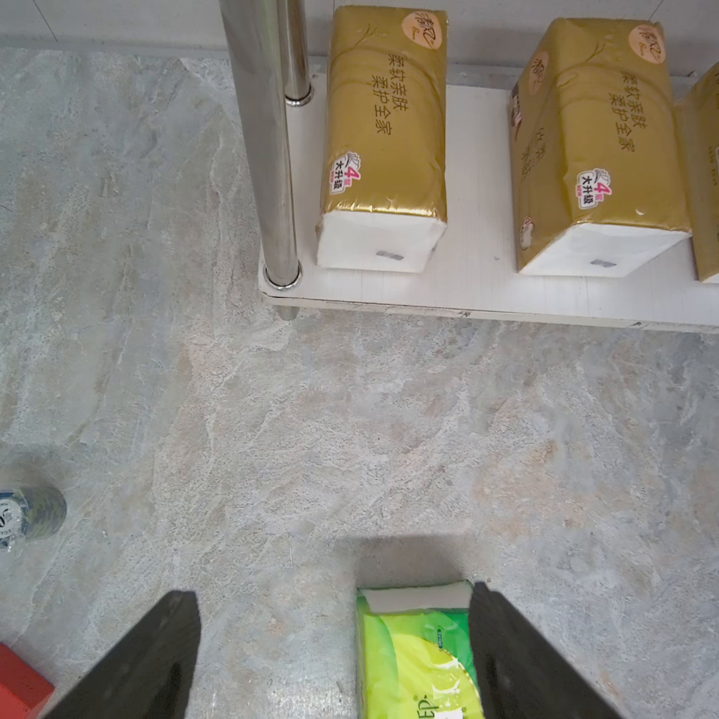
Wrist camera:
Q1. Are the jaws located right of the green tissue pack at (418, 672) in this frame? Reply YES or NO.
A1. NO

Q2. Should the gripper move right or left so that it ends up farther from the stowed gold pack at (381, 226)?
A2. left

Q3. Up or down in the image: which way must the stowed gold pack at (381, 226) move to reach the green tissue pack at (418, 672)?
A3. down

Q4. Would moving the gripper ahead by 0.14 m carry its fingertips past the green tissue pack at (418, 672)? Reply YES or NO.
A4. YES

